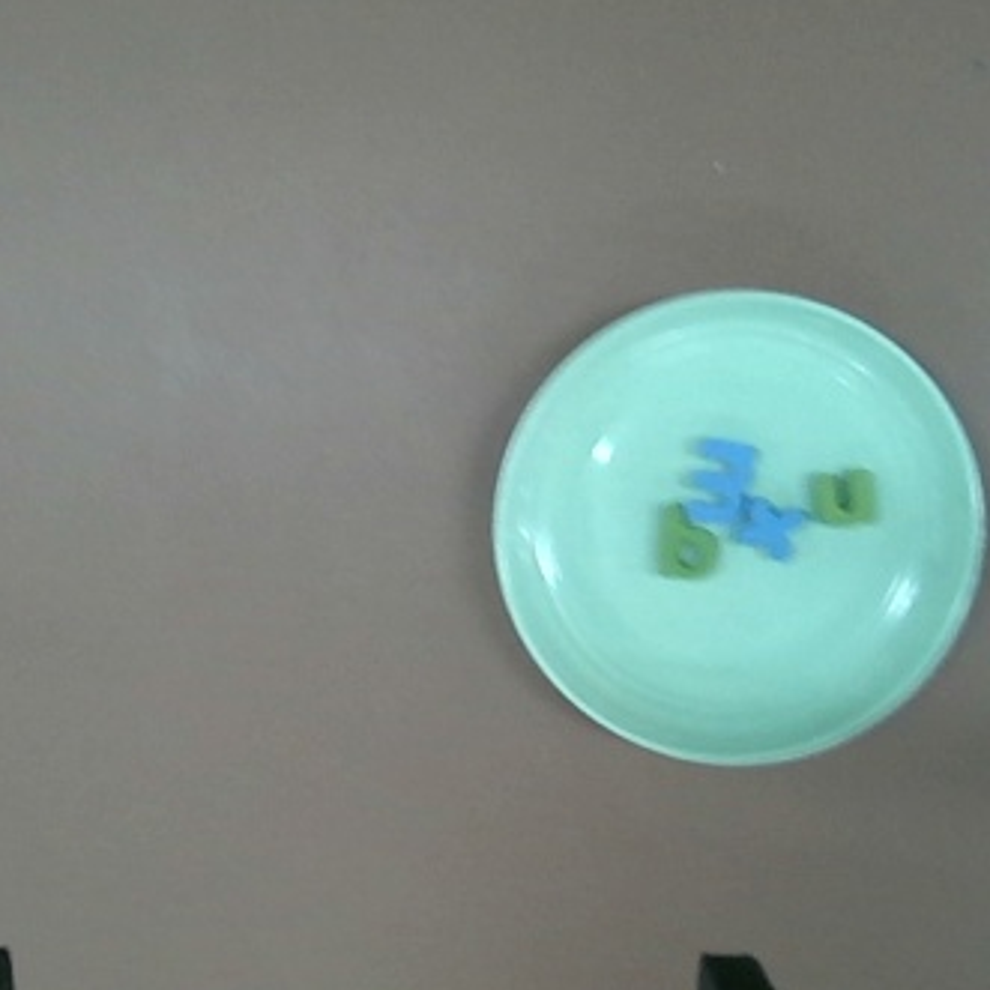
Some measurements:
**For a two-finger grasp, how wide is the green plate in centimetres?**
20.2

